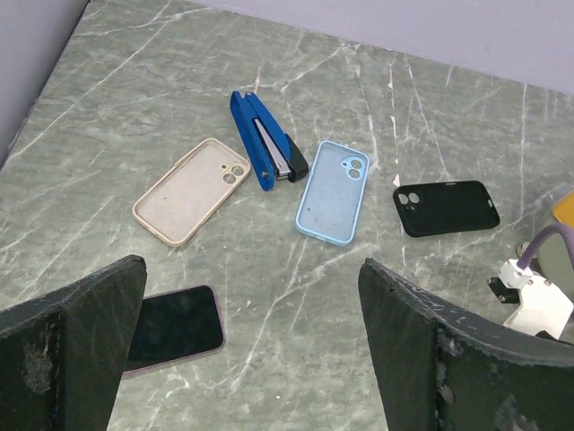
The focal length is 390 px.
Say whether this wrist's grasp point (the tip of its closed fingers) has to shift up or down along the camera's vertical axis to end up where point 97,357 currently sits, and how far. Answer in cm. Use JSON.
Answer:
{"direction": "down", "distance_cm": 2.1}

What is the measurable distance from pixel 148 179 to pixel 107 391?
0.395 metres

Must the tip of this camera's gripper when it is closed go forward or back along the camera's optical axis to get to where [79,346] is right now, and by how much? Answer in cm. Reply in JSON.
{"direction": "back", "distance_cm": 5.4}

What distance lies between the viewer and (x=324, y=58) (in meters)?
0.652

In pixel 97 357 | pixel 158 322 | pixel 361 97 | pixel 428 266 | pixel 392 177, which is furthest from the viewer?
pixel 361 97

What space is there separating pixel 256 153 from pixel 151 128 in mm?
145

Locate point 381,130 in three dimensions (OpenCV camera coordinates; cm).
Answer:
(14.5, -13.0, 60.4)

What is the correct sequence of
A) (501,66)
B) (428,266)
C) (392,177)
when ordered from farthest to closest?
(501,66) > (392,177) > (428,266)

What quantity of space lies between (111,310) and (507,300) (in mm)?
328

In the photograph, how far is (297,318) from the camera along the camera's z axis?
0.439 meters

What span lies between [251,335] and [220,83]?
0.367 m

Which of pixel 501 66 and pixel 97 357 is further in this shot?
pixel 501 66

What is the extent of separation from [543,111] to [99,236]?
2.507 ft

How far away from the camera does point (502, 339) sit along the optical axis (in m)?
0.076

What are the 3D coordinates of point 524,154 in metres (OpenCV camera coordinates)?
(0.389, -0.100, 0.654)

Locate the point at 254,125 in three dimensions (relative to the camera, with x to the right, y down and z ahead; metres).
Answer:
(-0.045, -0.122, 0.526)

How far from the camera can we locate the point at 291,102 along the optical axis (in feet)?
1.932

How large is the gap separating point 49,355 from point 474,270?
21.15 inches

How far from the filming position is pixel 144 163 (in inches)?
19.04

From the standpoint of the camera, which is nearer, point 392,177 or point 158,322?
point 158,322

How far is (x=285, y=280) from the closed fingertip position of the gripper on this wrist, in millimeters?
313

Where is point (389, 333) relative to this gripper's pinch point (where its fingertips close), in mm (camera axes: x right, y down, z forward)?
(44, 15, -36)

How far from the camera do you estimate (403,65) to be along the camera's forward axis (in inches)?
27.14

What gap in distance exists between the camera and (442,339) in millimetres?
80

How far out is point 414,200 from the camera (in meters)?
0.553

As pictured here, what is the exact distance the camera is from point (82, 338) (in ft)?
0.315

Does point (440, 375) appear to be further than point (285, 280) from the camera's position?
No
